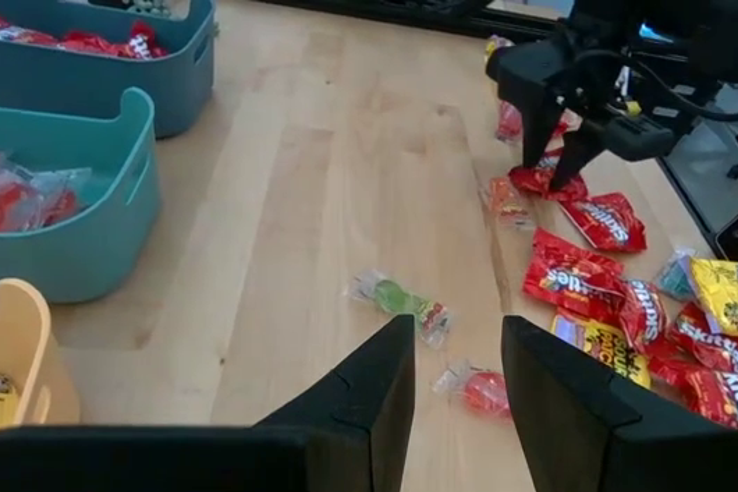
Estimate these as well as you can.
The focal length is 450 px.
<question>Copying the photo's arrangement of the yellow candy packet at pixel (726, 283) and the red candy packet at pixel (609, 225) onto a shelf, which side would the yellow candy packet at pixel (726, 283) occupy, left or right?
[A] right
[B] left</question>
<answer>A</answer>
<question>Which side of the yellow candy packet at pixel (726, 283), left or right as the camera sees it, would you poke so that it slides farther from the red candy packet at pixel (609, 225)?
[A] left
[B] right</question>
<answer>A</answer>
